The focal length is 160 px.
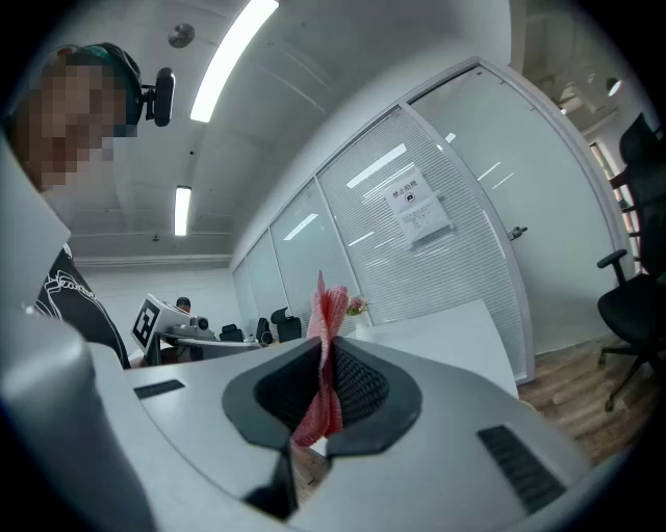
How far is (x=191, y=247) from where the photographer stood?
132.08 inches

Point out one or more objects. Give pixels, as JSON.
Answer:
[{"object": "cloth", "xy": [325, 342]}]

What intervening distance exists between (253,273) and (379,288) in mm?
2663

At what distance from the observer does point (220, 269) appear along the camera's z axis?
394.0 centimetres

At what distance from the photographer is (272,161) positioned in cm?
240.9

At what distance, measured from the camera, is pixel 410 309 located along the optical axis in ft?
3.557

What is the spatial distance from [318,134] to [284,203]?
3.406ft

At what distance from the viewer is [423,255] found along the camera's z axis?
1033mm

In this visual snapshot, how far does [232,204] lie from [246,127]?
183.9 cm

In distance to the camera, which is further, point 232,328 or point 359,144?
point 232,328

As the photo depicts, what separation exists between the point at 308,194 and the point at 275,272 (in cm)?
131.4

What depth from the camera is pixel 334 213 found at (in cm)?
157.1

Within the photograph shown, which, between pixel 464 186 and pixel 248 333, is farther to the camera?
pixel 248 333

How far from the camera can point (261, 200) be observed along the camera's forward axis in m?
2.655

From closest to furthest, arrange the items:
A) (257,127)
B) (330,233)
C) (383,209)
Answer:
(383,209), (330,233), (257,127)

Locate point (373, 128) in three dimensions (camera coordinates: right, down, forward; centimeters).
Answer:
(42.8, -128.1, 122.2)

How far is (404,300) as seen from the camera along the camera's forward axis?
112.2cm

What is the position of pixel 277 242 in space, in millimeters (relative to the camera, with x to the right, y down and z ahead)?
(-799, -283, 2366)
